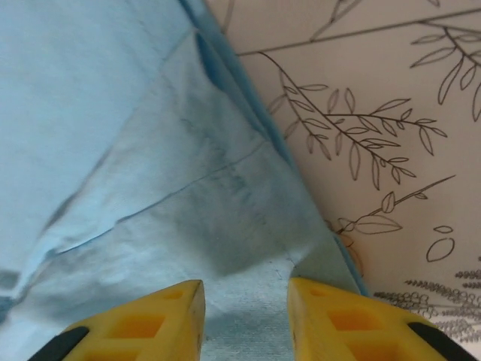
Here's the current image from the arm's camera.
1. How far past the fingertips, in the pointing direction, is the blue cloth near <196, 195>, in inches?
Around 0.9 inches
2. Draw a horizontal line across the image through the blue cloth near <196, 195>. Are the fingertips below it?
Yes
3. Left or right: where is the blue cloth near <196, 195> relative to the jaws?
Left
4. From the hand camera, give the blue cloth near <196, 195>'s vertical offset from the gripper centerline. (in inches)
Up by 0.9 inches
